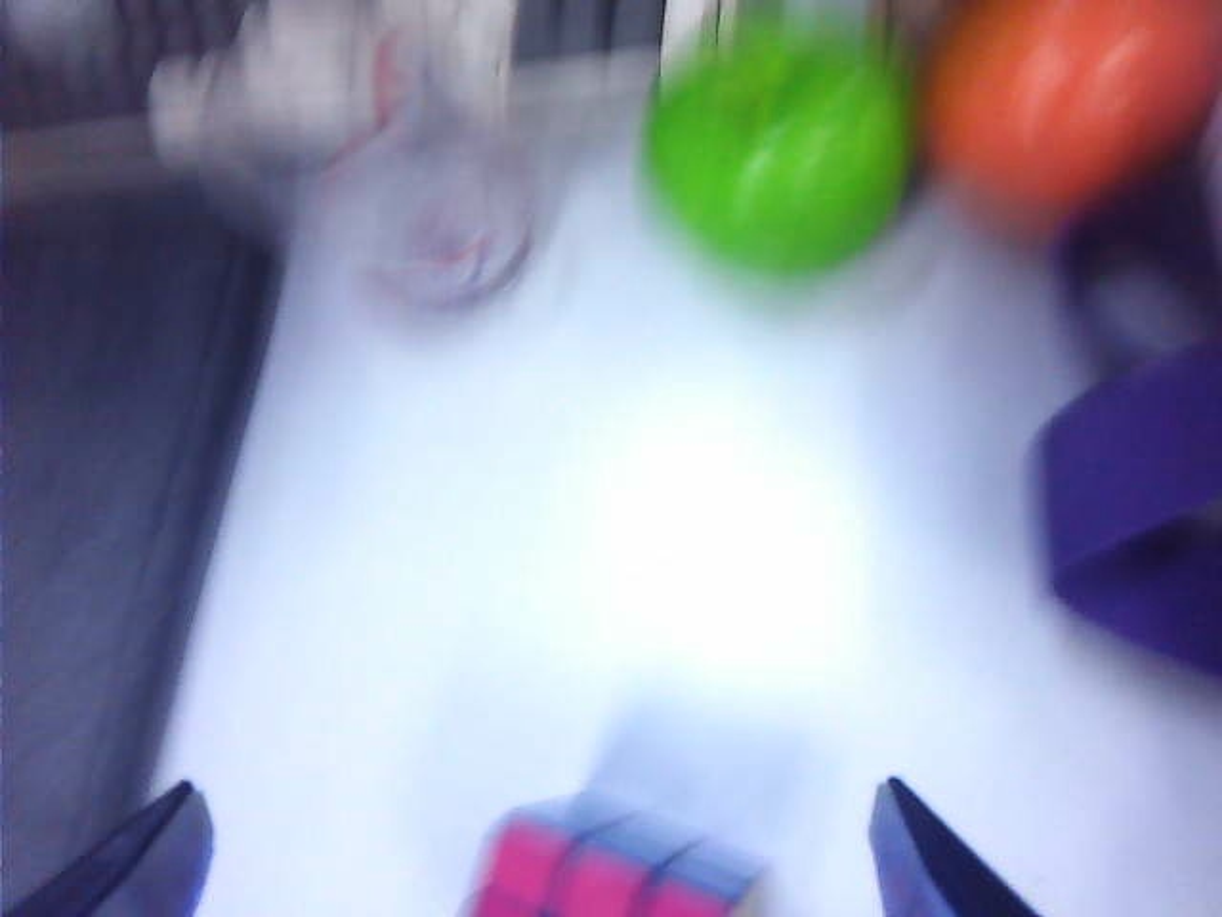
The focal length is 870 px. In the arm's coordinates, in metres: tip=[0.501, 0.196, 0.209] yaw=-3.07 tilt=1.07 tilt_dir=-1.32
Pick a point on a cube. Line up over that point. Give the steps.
Cube: at (623, 870)
Going straight down, the gripper lands at: (784, 877)
Offset right in the picture ≈ -0.028 m
Offset up in the picture ≈ -0.001 m
Picture right, in the arm's axes = (cos(yaw), sin(yaw)) = (cos(-3.07), sin(-3.07)) = (-0.997, -0.072)
Picture up, in the arm's axes = (-sin(yaw), cos(yaw)) = (0.072, -0.997)
Move = offset right * picture right + offset up * picture up = -0.028 * (-0.997, -0.072) + (-0.001) * (0.072, -0.997) = (0.028, 0.003) m
Goal = tip + move = (0.501, 0.196) + (0.028, 0.003) = (0.529, 0.199) m
Length of the move = sqrt(0.028^2 + 0.003^2) = 0.028 m
Lined up before moving (within 0.02 m)? 0.028 >= 0.02, so no
